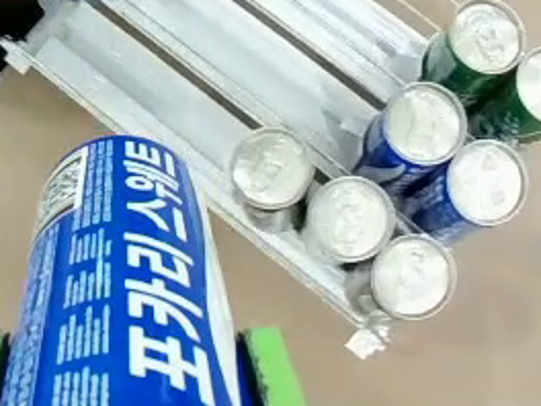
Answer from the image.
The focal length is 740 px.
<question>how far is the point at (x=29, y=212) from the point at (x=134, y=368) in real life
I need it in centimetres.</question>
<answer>Looks like 49 centimetres.</answer>
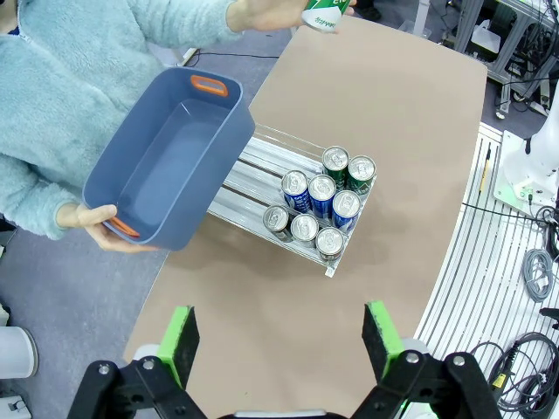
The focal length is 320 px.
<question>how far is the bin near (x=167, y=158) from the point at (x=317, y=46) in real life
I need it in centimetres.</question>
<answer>Looks like 57 centimetres.</answer>
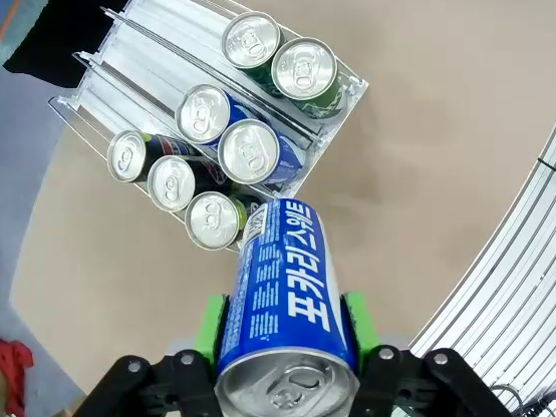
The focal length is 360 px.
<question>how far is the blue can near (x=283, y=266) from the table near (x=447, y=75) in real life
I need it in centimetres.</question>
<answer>Looks like 35 centimetres.</answer>
